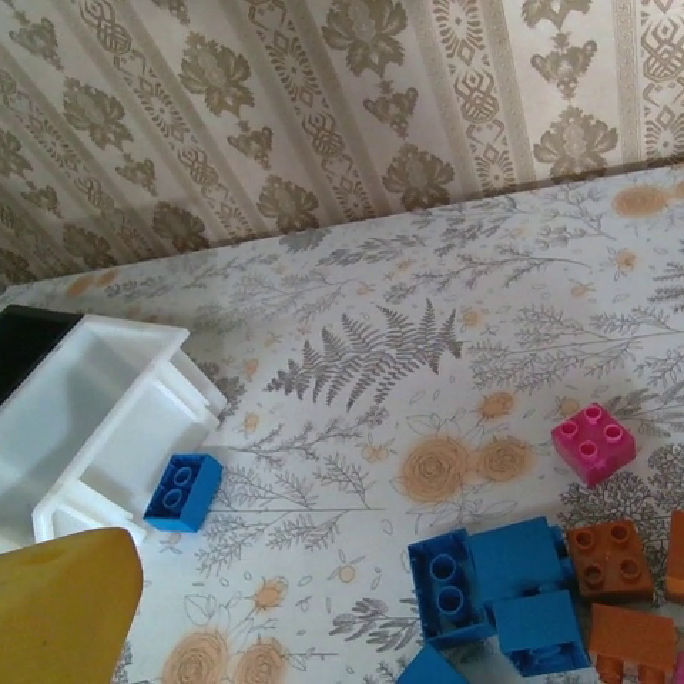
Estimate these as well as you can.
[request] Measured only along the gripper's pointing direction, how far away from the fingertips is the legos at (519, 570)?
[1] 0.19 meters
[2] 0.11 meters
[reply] 2
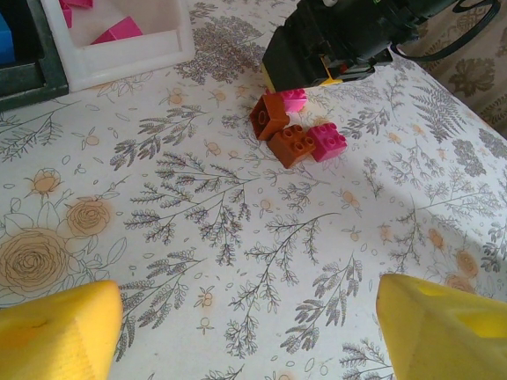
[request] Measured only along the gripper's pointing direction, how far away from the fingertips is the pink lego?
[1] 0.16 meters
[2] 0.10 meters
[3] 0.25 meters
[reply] 3
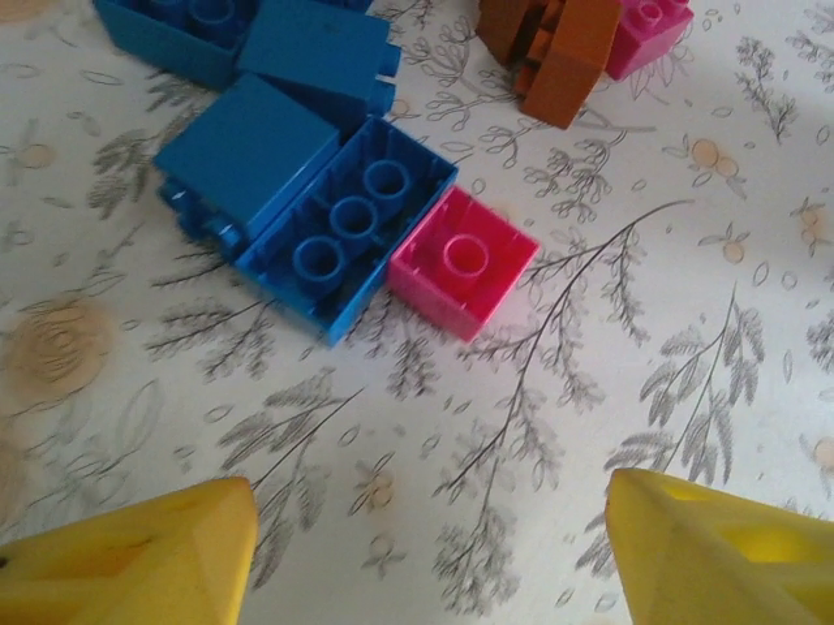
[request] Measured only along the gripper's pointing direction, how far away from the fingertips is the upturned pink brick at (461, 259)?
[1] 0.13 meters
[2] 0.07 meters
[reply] 2
